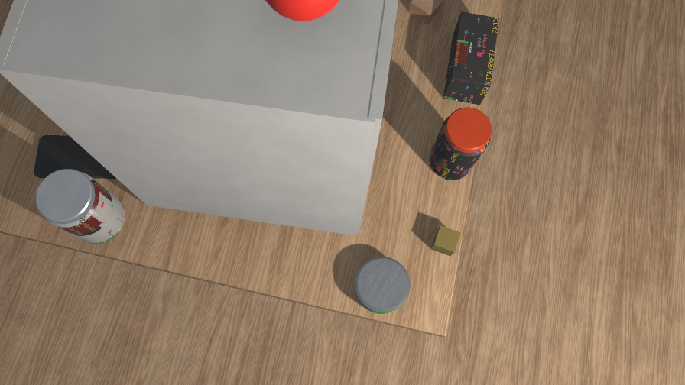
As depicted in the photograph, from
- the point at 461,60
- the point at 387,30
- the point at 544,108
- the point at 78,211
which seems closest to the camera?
the point at 387,30

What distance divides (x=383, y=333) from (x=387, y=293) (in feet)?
2.61

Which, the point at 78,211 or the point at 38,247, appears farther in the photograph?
the point at 38,247

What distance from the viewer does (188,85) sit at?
0.51 metres

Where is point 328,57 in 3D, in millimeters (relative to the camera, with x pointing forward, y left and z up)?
(524, 13, 123)

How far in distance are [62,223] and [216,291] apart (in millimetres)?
882

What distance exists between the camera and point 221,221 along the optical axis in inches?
36.64

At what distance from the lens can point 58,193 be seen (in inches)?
31.54

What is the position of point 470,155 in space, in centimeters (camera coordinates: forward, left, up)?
(84.7, -18.9, 5.5)

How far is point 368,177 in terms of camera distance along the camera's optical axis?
659 mm

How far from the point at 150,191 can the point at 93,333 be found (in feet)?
3.12

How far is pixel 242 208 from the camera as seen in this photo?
863mm

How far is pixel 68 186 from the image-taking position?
31.67 inches

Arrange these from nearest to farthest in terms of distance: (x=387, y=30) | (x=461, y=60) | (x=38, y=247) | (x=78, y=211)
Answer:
(x=387, y=30), (x=78, y=211), (x=461, y=60), (x=38, y=247)

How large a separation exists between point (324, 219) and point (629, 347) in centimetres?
120.4

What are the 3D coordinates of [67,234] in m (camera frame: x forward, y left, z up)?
(0.919, 0.441, -0.068)

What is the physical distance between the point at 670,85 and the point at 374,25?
1.71m

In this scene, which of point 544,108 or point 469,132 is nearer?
point 469,132

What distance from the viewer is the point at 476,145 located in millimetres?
831

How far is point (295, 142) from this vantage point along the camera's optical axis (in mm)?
578

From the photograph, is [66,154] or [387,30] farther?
[66,154]

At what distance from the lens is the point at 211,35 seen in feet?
1.74

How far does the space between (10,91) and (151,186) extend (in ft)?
1.26
